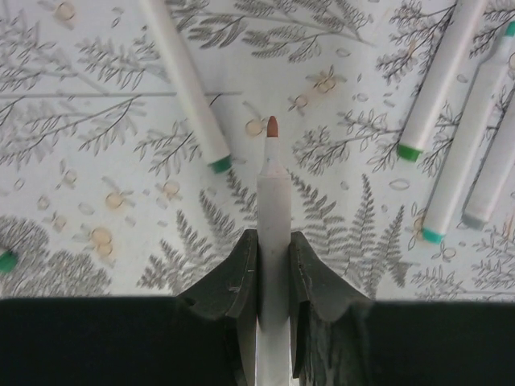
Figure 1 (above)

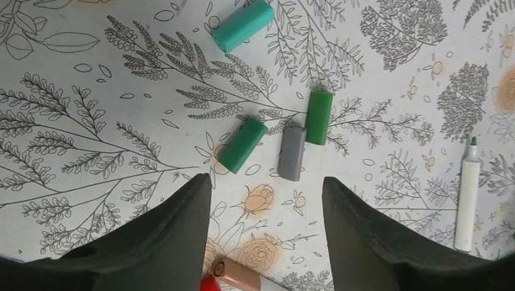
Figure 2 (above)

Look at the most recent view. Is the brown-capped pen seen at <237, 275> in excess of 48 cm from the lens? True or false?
false
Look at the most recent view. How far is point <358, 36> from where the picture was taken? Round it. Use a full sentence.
The distance between the camera and point <358, 36> comes out to 21 cm.
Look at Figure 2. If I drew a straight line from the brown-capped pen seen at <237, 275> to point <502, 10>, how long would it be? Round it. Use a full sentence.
distance from the brown-capped pen seen at <237, 275> to point <502, 10> is roughly 27 cm
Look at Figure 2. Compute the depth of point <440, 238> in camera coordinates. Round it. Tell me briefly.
The distance from the camera to point <440, 238> is 31 cm.
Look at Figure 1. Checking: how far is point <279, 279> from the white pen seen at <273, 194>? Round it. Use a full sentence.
Measured in 3D, the distance from point <279, 279> to the white pen seen at <273, 194> is 3 cm.
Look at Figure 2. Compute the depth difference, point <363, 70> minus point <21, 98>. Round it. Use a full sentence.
The camera's distance to point <363, 70> is greater than its distance to point <21, 98> by 7 cm.
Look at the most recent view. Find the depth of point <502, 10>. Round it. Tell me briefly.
Point <502, 10> sits 26 cm from the camera.
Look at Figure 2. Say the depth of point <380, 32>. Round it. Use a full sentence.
Seen from the camera, point <380, 32> lies at a depth of 22 cm.
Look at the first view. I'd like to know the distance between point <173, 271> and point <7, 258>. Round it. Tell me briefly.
The distance separating point <173, 271> and point <7, 258> is roughly 9 cm.
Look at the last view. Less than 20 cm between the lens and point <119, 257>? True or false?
true
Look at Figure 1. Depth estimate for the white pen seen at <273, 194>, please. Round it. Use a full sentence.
Measured from the camera, the white pen seen at <273, 194> is 13 cm away.
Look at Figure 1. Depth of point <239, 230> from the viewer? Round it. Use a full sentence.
The distance between the camera and point <239, 230> comes out to 20 cm.
